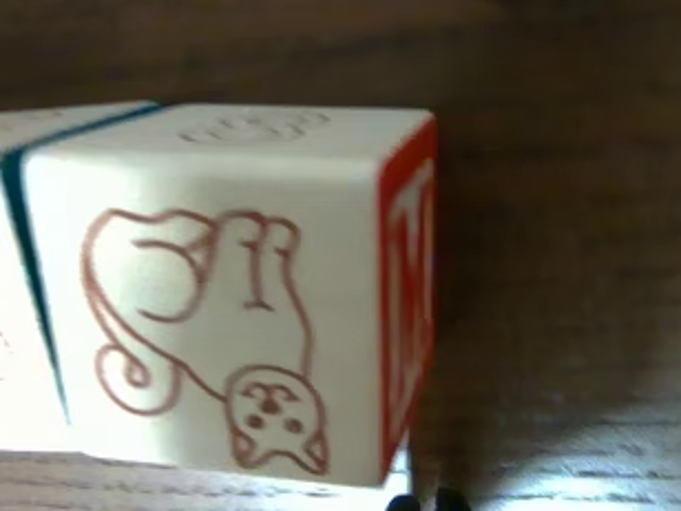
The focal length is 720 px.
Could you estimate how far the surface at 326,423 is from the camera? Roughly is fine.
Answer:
Estimated at 62 mm.
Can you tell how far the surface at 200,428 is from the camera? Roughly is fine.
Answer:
That's 66 mm.
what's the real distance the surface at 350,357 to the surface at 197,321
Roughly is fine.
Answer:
Just about 13 mm.
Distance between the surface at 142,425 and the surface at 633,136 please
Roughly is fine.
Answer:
approx 58 mm
